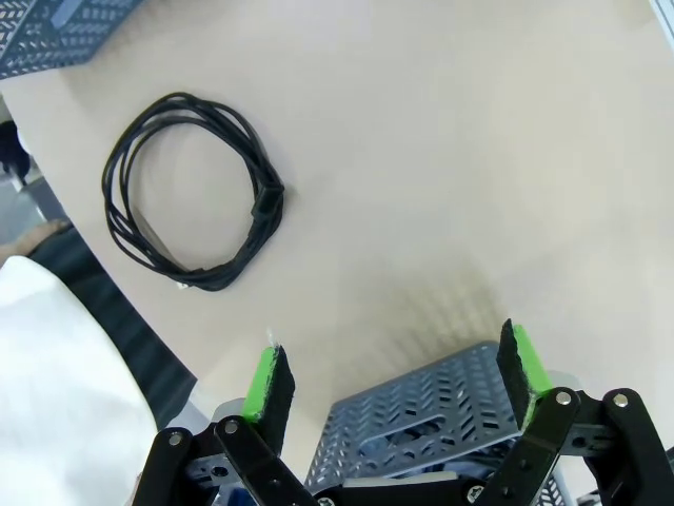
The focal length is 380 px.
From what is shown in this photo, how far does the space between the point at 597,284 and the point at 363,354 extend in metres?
0.24

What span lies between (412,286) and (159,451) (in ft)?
0.87

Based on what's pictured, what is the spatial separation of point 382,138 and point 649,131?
0.24 metres

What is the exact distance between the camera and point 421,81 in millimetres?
259

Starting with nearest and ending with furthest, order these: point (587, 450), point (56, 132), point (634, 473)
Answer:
point (634, 473) → point (587, 450) → point (56, 132)

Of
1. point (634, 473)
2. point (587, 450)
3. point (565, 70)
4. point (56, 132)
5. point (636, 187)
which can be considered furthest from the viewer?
point (56, 132)

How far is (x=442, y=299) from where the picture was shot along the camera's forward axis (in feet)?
1.07

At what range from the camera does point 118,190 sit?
331 millimetres

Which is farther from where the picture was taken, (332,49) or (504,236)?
(504,236)

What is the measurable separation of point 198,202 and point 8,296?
259 mm

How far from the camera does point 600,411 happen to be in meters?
0.09

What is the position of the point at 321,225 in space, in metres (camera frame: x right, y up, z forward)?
(-0.014, 0.028, 0.316)

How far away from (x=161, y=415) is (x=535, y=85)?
0.57 metres

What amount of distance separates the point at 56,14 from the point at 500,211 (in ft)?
1.25

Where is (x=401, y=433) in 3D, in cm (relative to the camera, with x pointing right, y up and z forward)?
(5.2, -14.4, 29.0)

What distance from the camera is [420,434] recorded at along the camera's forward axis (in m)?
0.28

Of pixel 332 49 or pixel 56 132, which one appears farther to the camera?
pixel 56 132

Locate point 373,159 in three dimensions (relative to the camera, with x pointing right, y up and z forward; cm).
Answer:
(2.7, 7.7, 28.9)

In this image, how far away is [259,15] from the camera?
25.4 centimetres

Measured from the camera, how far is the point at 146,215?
0.34m

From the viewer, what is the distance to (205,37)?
265 millimetres

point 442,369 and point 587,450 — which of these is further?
point 442,369

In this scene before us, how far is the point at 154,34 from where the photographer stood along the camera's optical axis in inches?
10.51
